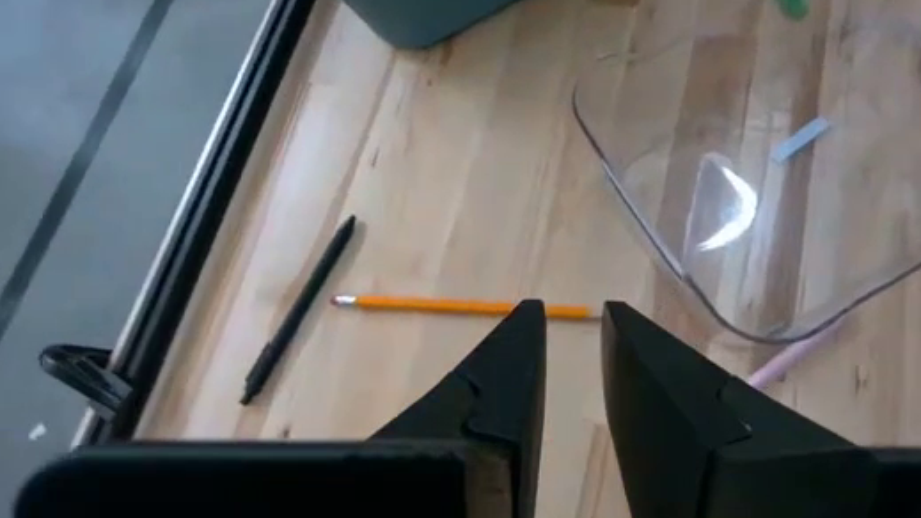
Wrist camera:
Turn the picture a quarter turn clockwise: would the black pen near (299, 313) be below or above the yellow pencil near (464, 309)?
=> above
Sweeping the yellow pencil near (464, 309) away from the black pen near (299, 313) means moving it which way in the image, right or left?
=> right
